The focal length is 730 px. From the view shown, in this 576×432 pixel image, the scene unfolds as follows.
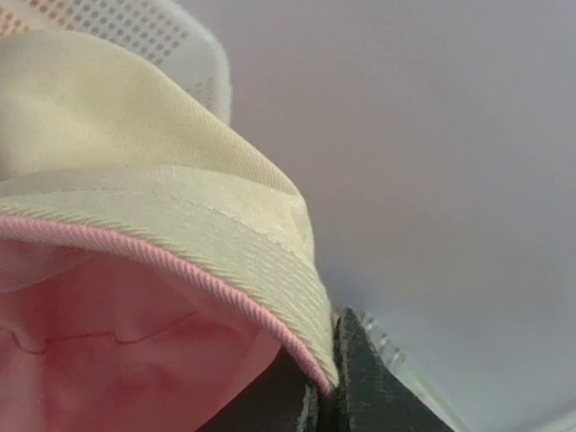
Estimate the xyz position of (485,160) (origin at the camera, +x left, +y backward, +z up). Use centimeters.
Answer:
(-22.3, -80.8, 6.3)

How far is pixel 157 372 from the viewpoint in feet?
0.56

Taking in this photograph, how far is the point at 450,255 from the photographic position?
0.89 m

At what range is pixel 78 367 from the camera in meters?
0.18

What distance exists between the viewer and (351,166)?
33.81 inches

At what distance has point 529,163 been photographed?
796mm

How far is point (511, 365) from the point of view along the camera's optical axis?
945 millimetres

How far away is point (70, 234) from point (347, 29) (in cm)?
71.3

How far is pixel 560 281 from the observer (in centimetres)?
86.0

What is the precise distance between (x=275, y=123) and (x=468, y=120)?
0.22 metres

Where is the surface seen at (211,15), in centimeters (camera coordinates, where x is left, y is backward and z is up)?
(8.3, -81.3, 22.2)

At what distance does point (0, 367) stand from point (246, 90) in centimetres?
69.5

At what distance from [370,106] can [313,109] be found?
66 mm

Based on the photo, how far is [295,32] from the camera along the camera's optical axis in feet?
2.61

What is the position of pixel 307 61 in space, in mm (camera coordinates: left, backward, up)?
(-23, -808, 171)

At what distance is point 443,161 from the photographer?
0.82m
